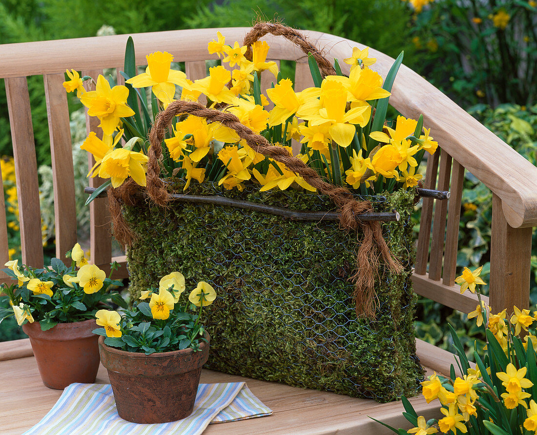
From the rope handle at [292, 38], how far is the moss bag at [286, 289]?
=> 30.5 cm
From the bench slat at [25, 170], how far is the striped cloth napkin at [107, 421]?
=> 38.5 cm
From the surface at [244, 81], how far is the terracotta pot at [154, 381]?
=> 38.6 cm
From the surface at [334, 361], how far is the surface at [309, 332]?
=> 4.5 cm
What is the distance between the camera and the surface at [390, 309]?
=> 92.2 cm
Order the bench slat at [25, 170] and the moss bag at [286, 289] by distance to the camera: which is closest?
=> the moss bag
